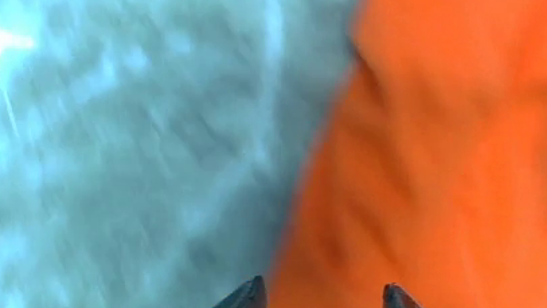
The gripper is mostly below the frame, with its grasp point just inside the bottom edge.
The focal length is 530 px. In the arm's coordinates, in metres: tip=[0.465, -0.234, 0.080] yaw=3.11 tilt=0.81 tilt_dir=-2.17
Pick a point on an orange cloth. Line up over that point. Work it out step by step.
Orange cloth: at (516, 50)
Where the gripper would land: (251, 246)
Offset right in the picture ≈ 0.104 m
Offset up in the picture ≈ 0.075 m
Picture right, in the arm's axes = (cos(yaw), sin(yaw)) = (cos(3.11), sin(3.11)) = (-1.000, 0.032)
Picture up, in the arm's axes = (-sin(yaw), cos(yaw)) = (-0.032, -1.000)
Move = offset right × picture right + offset up × picture up = 0.104 × (-1.000, 0.032) + 0.075 × (-0.032, -1.000) = (-0.106, -0.072) m
Target = tip + move = (0.465, -0.234) + (-0.106, -0.072) = (0.359, -0.306) m
Distance to move = √((-0.106)² + (-0.072)²) = 0.128 m
Lined up already (within 0.02 m)? 0.128 ≥ 0.02, so no
